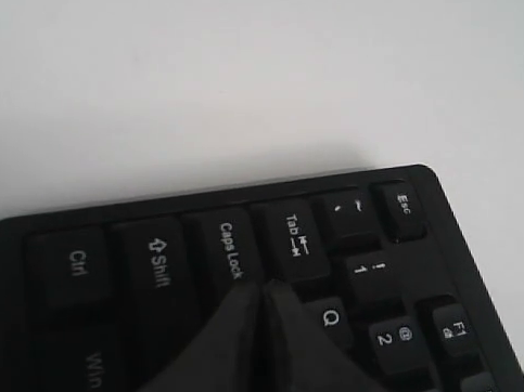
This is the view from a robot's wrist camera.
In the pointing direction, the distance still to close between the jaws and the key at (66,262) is 0.5 in.
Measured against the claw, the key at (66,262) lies left.
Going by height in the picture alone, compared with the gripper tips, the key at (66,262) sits higher.
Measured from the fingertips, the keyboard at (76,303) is 1.7 in away.
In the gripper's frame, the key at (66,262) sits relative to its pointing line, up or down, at 0.6 in up.
